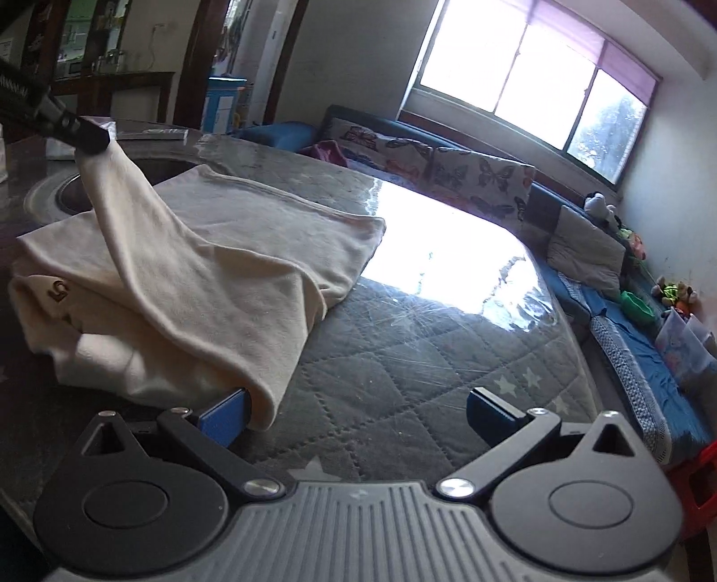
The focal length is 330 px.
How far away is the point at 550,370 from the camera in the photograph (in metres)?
0.28

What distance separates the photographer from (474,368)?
0.828ft

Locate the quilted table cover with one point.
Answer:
(426, 358)

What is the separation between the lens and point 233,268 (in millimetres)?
205

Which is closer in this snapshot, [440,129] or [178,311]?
[178,311]

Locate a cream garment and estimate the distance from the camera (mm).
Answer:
(215, 278), 197 mm

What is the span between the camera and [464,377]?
241mm

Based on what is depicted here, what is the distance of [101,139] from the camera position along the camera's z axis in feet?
0.43

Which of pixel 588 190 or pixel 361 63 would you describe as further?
pixel 588 190

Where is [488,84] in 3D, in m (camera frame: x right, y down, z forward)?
(1.066, -1.836, 2.127)

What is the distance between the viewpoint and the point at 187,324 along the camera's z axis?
0.17 m

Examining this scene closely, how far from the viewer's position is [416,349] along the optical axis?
0.25m

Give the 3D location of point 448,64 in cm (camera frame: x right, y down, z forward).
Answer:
(73.0, -198.1, 210.6)

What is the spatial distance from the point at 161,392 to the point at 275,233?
0.21 m

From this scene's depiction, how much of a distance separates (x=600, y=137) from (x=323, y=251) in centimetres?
317.9

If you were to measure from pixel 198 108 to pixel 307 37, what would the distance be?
43.58 inches

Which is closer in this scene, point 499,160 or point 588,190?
point 499,160

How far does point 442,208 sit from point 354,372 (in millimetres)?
472

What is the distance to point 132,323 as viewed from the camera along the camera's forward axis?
6.71 inches
